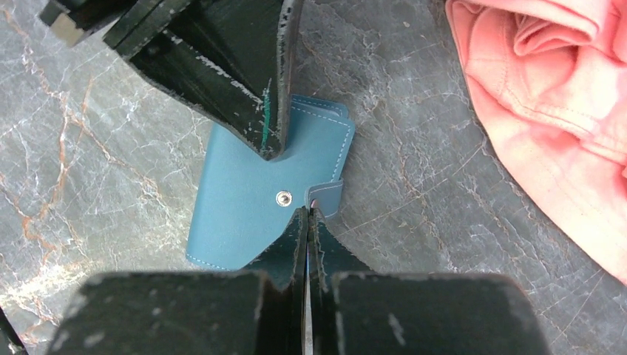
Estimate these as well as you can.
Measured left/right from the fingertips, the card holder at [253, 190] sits 0.030 metres left.
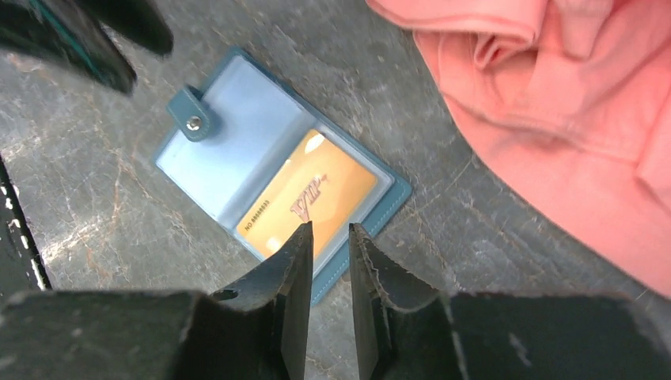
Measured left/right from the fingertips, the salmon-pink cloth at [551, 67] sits 0.114 metres right.
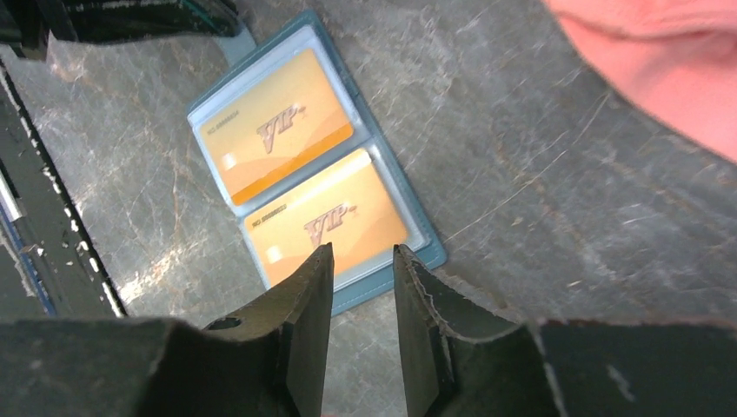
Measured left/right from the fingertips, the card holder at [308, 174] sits 0.031 metres left.
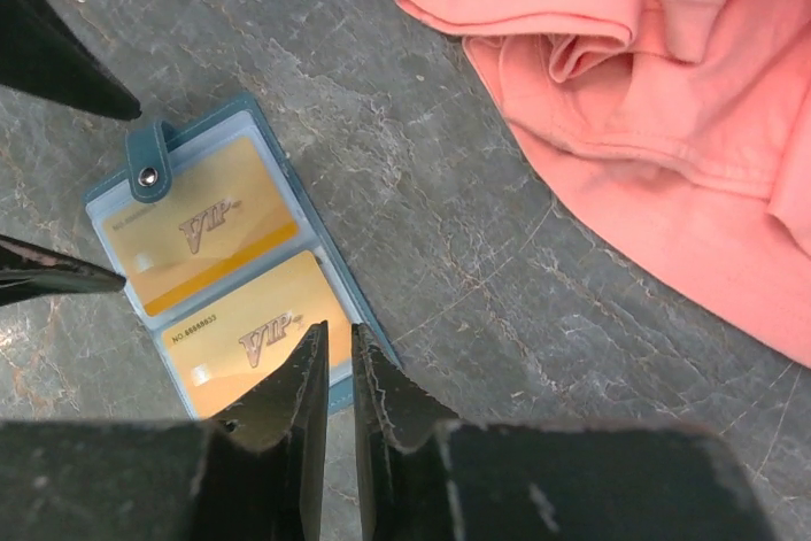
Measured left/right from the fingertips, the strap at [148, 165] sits 0.089 metres left.
